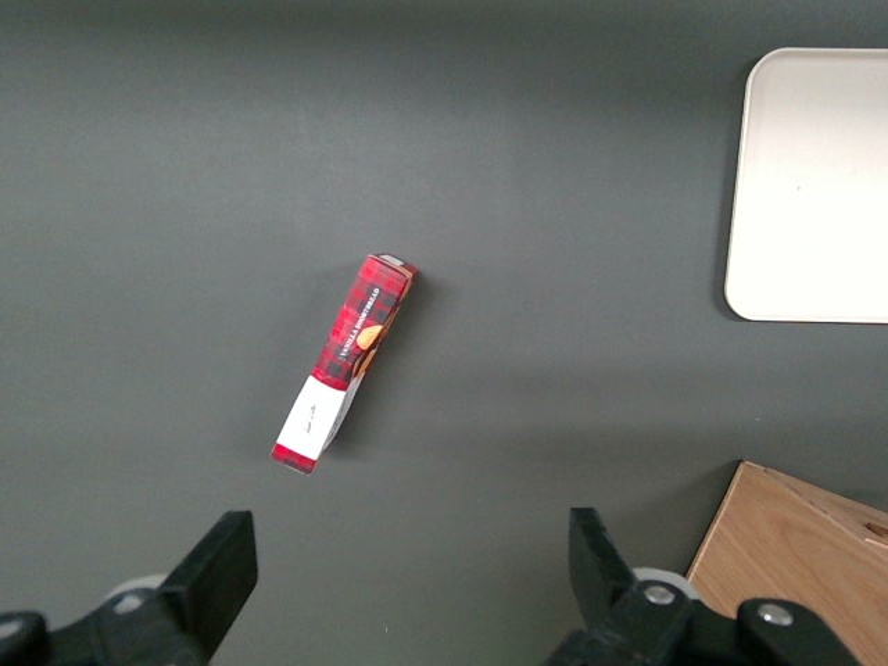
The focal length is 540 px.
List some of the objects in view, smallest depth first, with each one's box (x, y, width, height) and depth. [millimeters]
1. red and white box: [272, 254, 147, 221]; 468 mm
2. wooden block: [688, 462, 200, 204]; 493 mm
3. white tray: [726, 49, 162, 274]; 550 mm

